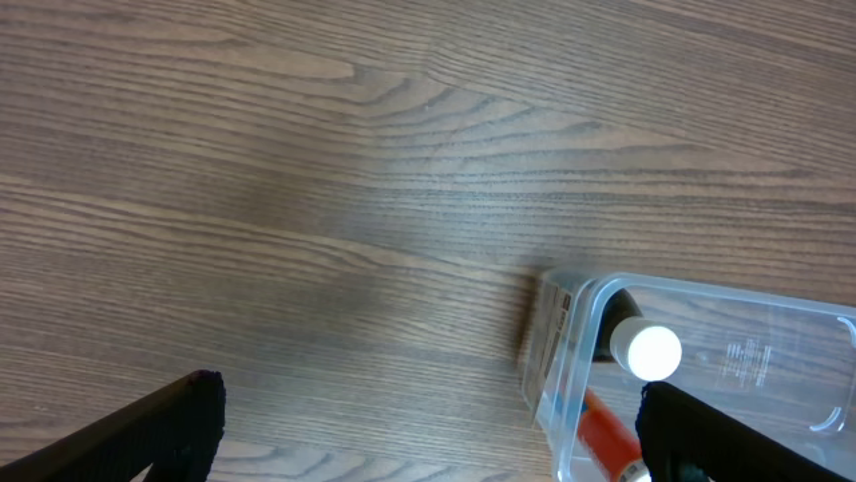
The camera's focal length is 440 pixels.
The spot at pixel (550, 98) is 0.0 in above the table.
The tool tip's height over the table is 8.9 in.
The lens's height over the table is 12.5 in.
